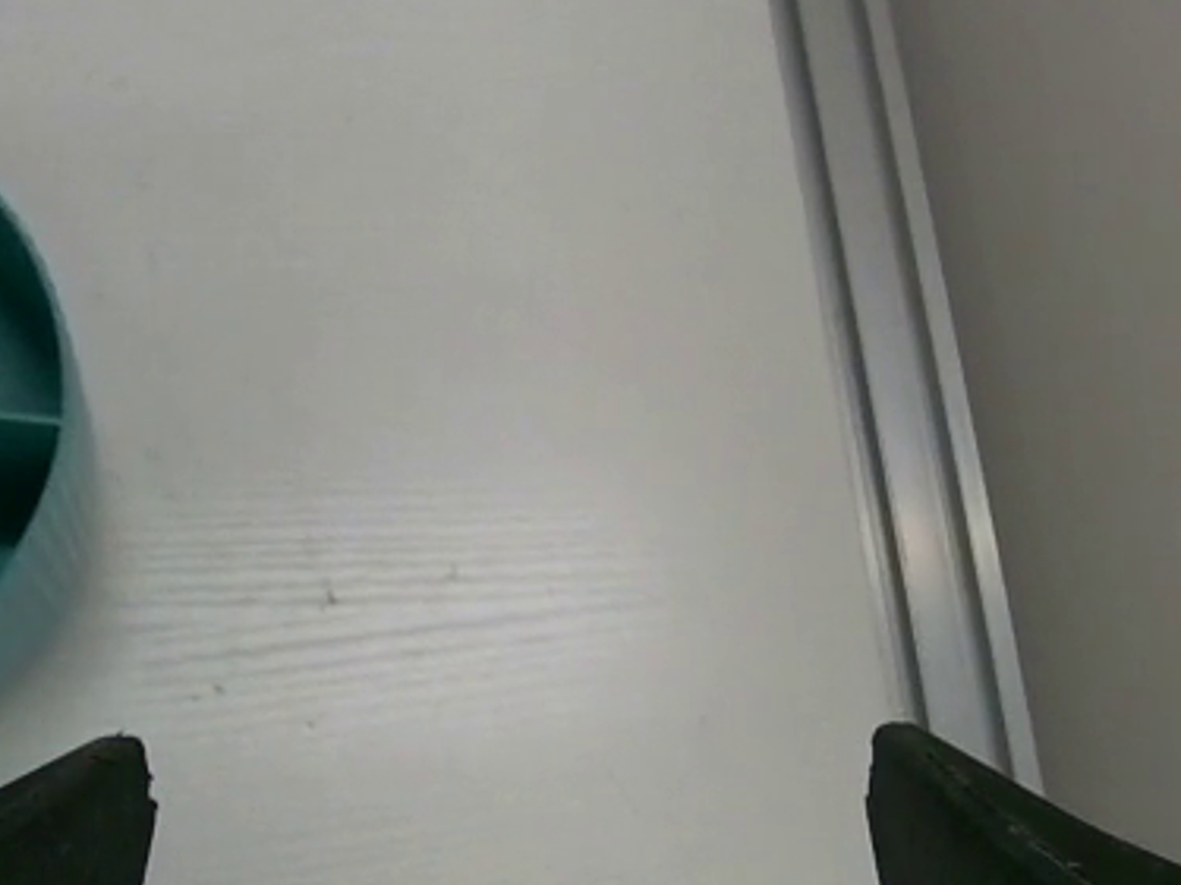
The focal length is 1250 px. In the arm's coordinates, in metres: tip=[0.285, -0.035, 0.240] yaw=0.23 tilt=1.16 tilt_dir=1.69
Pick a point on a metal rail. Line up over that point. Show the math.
Metal rail: pixel (886, 398)
Spot straight below the gripper: (351, 866)
Error right in the picture ≈ 0.181 m
Error up in the picture ≈ 0.162 m
Picture right, in the arm's axes = (cos(yaw), sin(yaw)) = (cos(0.23), sin(0.23)) = (0.974, 0.228)
Picture up, in the arm's axes = (-sin(yaw), cos(yaw)) = (-0.228, 0.974)
Move = error right · picture right + error up · picture up = 0.181 · (0.974, 0.228) + 0.162 · (-0.228, 0.974) = (0.139, 0.199) m
Target = tip + move = (0.285, -0.035) + (0.139, 0.199) = (0.424, 0.164) m
Length of the move = √(0.139² + 0.199²) = 0.243 m
Already lined up (within 0.02 m)? 0.243 ≥ 0.02, so no
